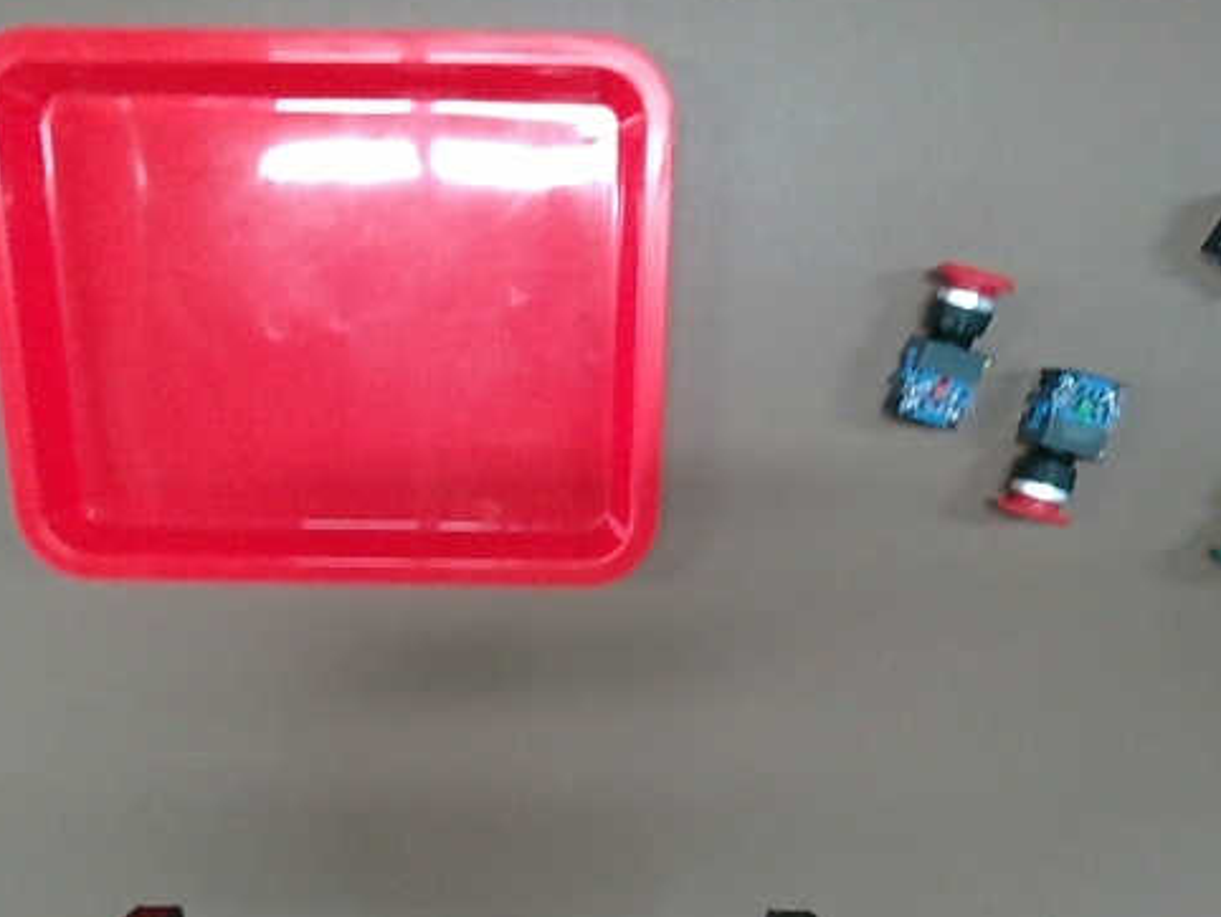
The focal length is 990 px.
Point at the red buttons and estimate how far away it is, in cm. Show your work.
Pixel: (943, 350)
Edges: (917, 423), (982, 269)
Span in pixels = sqrt((982 - 917)**2 + (423 - 269)**2) = 167 px
Real span ~ 7.9 cm
Distance from the camera = focal length * real span / span in pixels = 990 * 7.9 / 167 = 46.8 cm
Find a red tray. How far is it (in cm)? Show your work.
Pixel: (317, 350)
Edges: (312, 580), (319, 33)
Span in pixels = sqrt((319 - 312)**2 + (580 - 33)**2) = 547 px
Real span ~ 25.8 cm
Distance from the camera = focal length * real span / span in pixels = 990 * 25.8 / 547 = 46.7 cm
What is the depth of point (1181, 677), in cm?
56.0
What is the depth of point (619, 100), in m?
0.464
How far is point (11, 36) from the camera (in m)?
0.438
